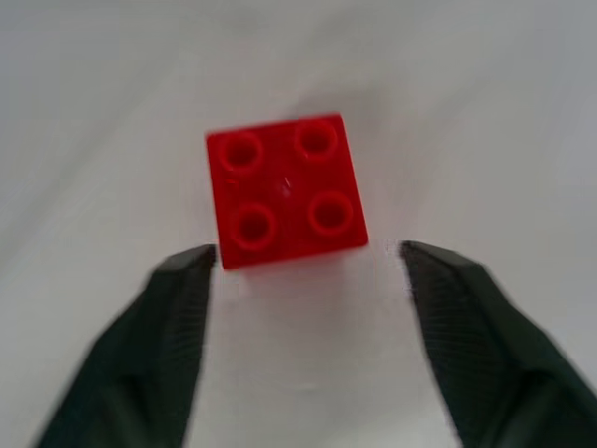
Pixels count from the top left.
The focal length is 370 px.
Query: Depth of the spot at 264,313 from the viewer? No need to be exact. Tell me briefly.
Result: From the lens, the spot at 264,313 is about 11 cm away.
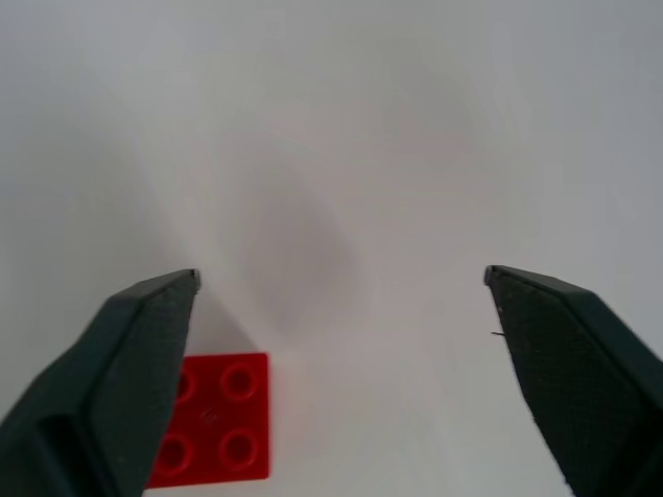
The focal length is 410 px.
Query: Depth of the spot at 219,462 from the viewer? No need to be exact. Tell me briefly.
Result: From the lens, the spot at 219,462 is about 11 cm away.
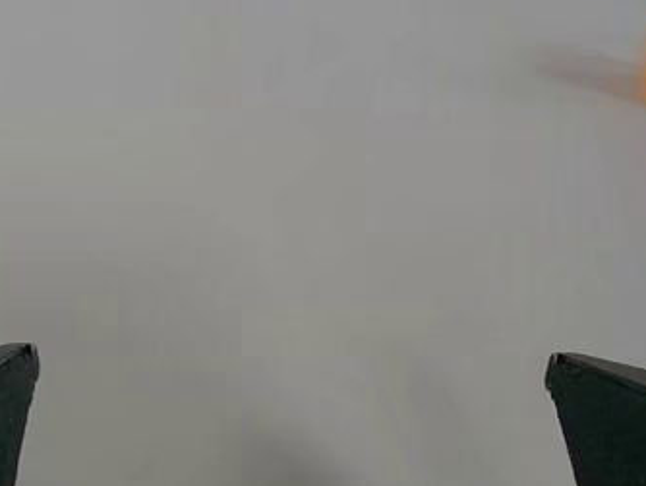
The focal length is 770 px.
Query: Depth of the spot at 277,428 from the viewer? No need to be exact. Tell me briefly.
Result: From the lens, the spot at 277,428 is about 14 cm away.
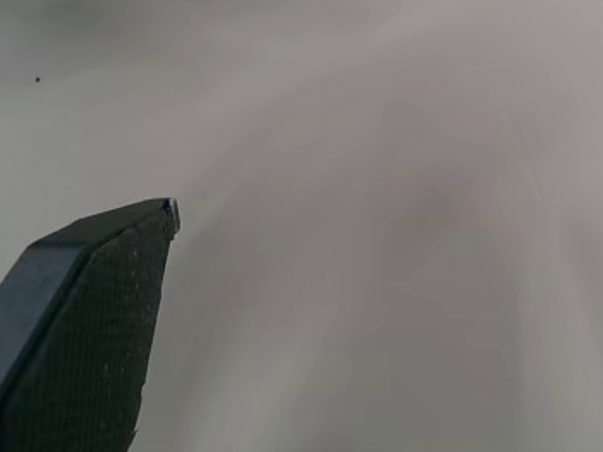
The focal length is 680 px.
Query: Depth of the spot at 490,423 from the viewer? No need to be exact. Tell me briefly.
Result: From the lens, the spot at 490,423 is about 11 cm away.
